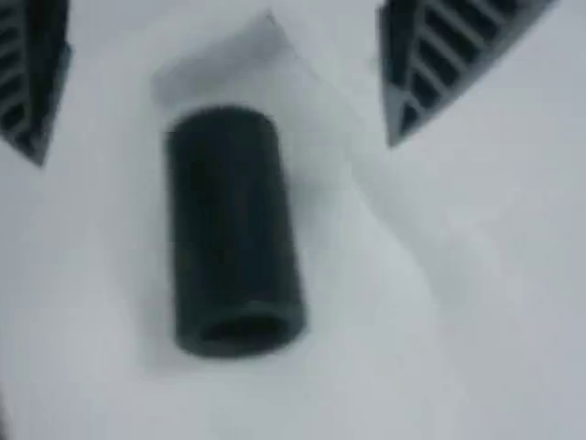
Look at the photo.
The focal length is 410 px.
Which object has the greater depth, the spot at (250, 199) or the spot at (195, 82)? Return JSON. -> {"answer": "spot at (195, 82)"}
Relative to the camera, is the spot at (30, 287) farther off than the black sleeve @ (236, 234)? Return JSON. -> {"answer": true}
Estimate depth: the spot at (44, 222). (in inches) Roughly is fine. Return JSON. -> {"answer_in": 5}
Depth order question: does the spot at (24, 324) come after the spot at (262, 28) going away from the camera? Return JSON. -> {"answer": true}
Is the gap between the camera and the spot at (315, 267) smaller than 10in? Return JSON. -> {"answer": true}
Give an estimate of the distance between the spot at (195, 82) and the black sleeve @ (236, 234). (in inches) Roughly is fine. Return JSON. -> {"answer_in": 2}
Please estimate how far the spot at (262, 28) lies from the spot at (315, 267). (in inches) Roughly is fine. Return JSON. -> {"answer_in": 3}
